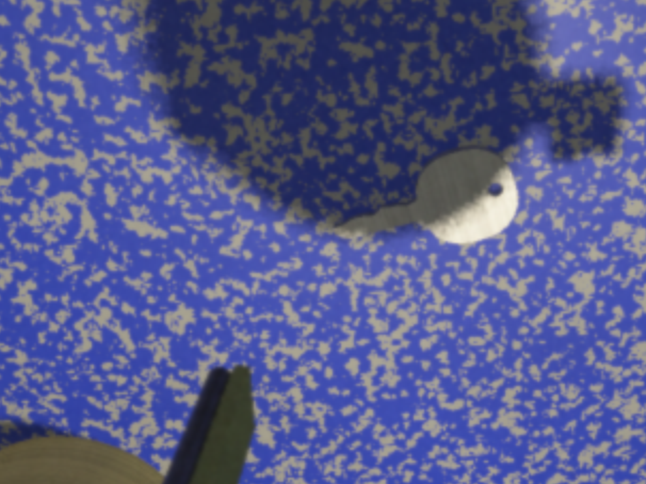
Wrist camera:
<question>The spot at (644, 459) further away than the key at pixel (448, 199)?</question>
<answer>yes</answer>
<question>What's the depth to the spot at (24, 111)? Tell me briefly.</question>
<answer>The spot at (24, 111) is at a depth of 19.4 cm.</answer>
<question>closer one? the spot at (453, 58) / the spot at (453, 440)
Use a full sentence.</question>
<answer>Of the spot at (453, 58) and the spot at (453, 440), the camera is closer to the spot at (453, 58).</answer>
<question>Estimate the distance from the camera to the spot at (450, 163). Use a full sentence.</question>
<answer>In this image, the depth of the spot at (450, 163) is roughly 18.7 cm.</answer>
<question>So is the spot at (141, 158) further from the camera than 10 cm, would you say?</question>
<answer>yes</answer>
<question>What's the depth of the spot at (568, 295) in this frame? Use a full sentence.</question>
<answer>Measured from the camera, the spot at (568, 295) is 20.5 cm away.</answer>
